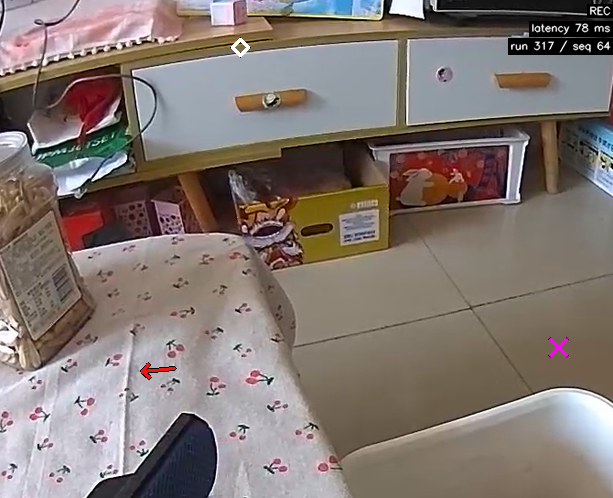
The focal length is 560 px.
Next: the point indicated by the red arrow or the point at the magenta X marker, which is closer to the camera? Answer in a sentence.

Between the point indicated by the red arrow and the point at the magenta X marker, the one that comes first in depth is the point indicated by the red arrow.

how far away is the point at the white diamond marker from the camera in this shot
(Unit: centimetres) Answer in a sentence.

The estimated depth of the point at the white diamond marker from the camera is 91.1 centimetres.

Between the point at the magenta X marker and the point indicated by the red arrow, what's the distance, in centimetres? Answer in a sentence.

The direct distance between the point at the magenta X marker and the point indicated by the red arrow works out to 64.6 centimetres.

